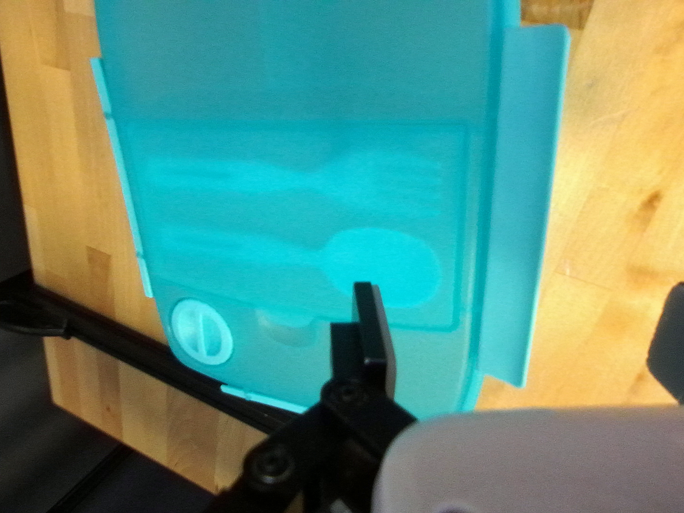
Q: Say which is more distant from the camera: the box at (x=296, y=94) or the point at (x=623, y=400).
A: I think the point at (x=623, y=400).
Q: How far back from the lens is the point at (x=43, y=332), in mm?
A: I'd estimate 419 mm.
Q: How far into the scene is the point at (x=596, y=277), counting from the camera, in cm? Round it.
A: The point at (x=596, y=277) sits about 25 cm away.
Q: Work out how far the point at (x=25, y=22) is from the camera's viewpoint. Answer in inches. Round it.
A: It's about 14 in away.
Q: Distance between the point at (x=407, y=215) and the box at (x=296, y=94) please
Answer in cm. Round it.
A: approx 6 cm
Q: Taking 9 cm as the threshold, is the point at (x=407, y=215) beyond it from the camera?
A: Yes
